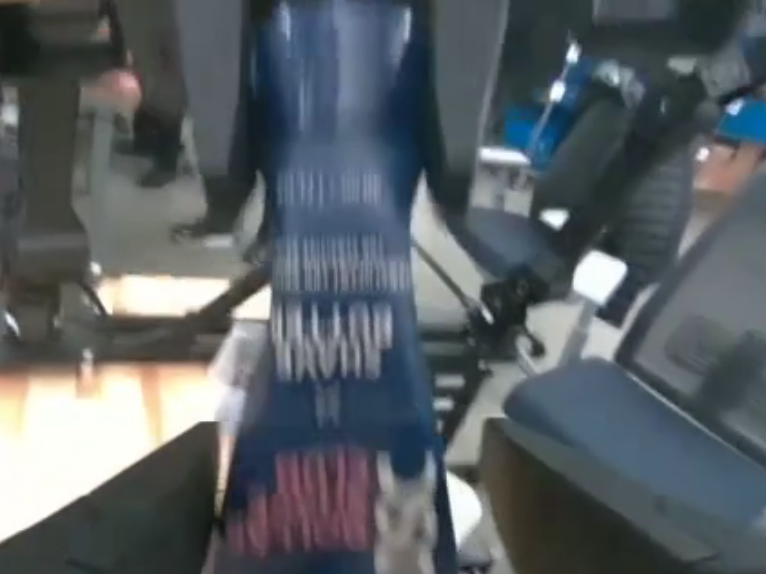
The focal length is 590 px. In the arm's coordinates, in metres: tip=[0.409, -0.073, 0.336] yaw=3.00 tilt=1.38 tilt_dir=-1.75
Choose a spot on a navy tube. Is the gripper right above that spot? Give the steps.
Navy tube: pixel (338, 364)
Going straight down, the gripper lands at: (359, 435)
Error right in the picture ≈ -0.009 m
Error up in the picture ≈ -0.011 m, after correcting for the viewing angle (in raw pixels, the point is above the landing spot)
Picture right, in the arm's axes = (cos(yaw), sin(yaw)) = (cos(3.00), sin(3.00)) = (-0.990, 0.141)
Picture up, in the arm's axes = (-sin(yaw), cos(yaw)) = (-0.141, -0.990)
Move = error right × picture right + error up × picture up = -0.009 × (-0.990, 0.141) + (-0.011) × (-0.141, -0.990) = (0.010, 0.010) m
New position = tip + move = (0.409, -0.073) + (0.010, 0.010) = (0.419, -0.063) m
Length of the move = √(0.010² + 0.010²) = 0.014 m
Lined up (within 0.02 m)? 0.014 < 0.02, so yes
